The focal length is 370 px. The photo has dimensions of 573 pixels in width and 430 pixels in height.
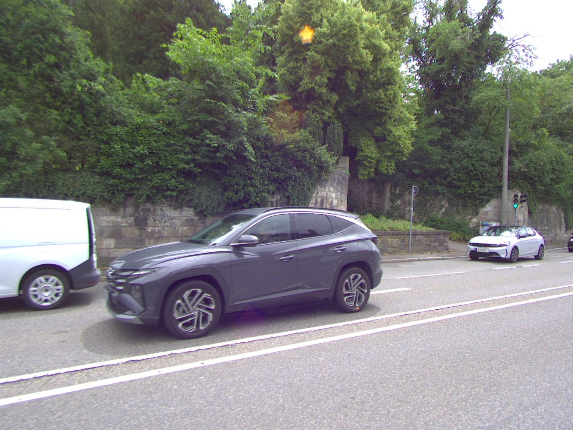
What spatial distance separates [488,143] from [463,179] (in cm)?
269

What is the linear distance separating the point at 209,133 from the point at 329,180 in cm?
532

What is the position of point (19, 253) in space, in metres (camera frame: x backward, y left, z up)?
(-5.79, 4.25, -0.59)

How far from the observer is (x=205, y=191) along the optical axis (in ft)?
38.6

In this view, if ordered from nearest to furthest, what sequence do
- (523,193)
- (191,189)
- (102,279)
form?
(102,279), (191,189), (523,193)

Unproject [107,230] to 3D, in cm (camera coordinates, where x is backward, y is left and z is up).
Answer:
(-654, 322, -27)

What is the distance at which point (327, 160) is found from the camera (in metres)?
14.1

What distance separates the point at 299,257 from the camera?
5484 millimetres

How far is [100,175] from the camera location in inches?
403

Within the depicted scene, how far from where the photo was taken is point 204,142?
37.3ft

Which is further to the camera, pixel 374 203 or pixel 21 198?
pixel 374 203

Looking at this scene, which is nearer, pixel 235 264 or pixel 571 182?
pixel 235 264

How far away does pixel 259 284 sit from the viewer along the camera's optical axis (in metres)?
5.16

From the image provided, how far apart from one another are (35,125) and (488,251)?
1627cm

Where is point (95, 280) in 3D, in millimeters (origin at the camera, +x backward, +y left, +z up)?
(-6304, 3300, -1082)

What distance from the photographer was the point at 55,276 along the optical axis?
19.7ft

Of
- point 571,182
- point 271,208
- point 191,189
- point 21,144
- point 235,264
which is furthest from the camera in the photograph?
point 571,182

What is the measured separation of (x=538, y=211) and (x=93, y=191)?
2867 cm

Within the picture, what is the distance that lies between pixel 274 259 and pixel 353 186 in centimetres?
2397

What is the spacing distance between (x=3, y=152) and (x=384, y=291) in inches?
373

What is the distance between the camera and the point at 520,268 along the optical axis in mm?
12191

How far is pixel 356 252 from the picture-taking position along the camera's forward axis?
604 cm
